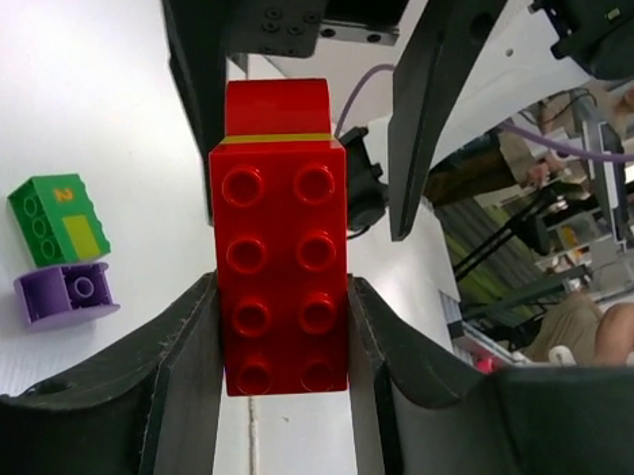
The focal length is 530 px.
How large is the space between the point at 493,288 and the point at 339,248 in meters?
4.22

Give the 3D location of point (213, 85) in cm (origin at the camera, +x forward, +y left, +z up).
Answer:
(16.9, 3.3, 4.9)

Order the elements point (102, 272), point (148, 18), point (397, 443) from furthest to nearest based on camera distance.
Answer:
point (148, 18), point (102, 272), point (397, 443)

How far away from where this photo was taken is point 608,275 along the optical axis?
3750 millimetres

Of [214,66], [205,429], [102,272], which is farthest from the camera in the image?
[102,272]

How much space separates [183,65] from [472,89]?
0.34m

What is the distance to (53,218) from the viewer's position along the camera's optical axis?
35.0 centimetres

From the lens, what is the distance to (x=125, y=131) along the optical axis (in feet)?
1.58

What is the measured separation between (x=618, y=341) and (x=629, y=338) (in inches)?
0.77

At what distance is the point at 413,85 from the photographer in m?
0.19

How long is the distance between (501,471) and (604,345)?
116.3 centimetres

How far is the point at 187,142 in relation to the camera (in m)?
0.56

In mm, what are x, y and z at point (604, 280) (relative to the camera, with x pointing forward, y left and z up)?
(3724, -2010, -301)

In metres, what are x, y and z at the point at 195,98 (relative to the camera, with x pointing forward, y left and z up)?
(0.172, 0.040, 0.046)

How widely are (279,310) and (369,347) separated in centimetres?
4.2

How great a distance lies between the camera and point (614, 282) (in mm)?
3655

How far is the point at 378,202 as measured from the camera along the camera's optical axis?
0.52 metres

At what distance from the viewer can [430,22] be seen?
17.6 cm

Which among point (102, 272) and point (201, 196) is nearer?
point (102, 272)

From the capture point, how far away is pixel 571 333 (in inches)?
74.83

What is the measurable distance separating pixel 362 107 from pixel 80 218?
1.977 feet

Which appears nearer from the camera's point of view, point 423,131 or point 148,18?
point 423,131

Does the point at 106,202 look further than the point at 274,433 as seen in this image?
No
